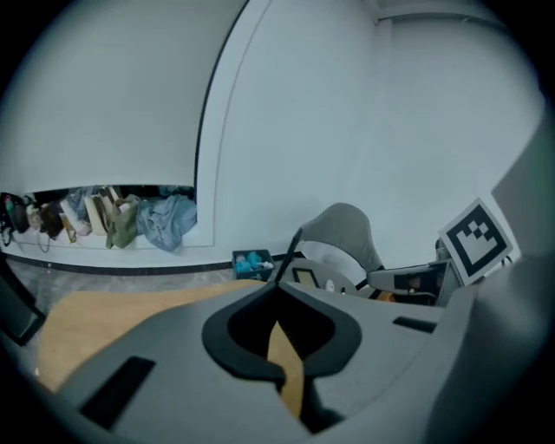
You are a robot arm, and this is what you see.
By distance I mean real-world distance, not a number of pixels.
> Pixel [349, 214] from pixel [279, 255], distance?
About 711 mm.
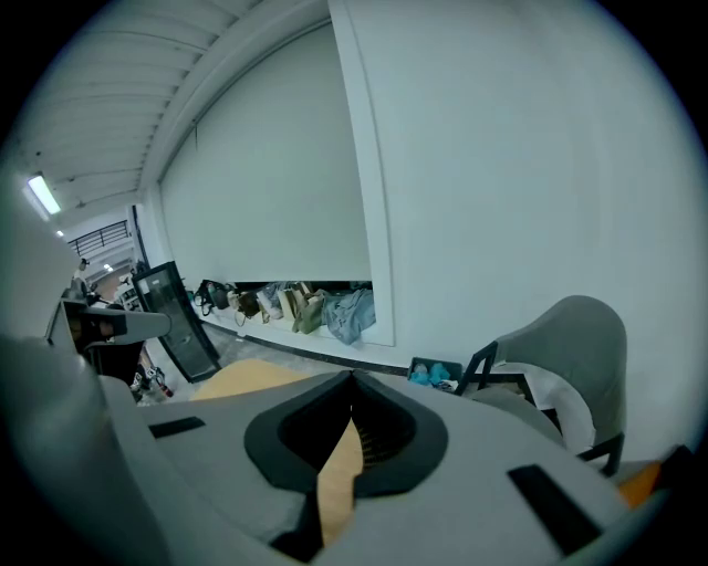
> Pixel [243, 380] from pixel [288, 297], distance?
About 647 mm.
